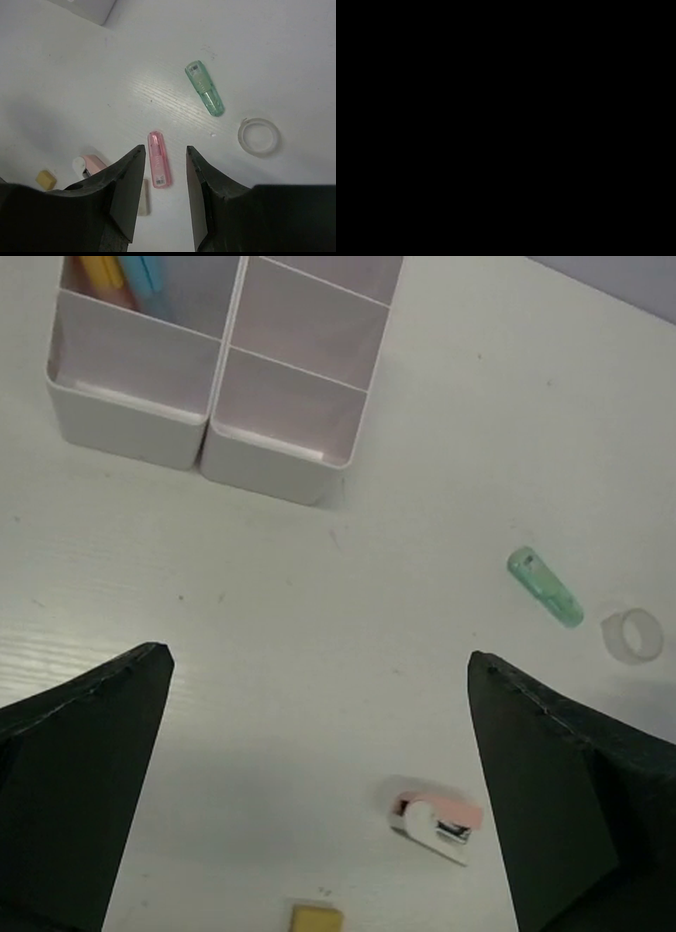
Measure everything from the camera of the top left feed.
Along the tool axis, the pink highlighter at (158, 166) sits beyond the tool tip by 68 mm.
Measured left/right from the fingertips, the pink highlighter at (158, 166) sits 15 mm left.
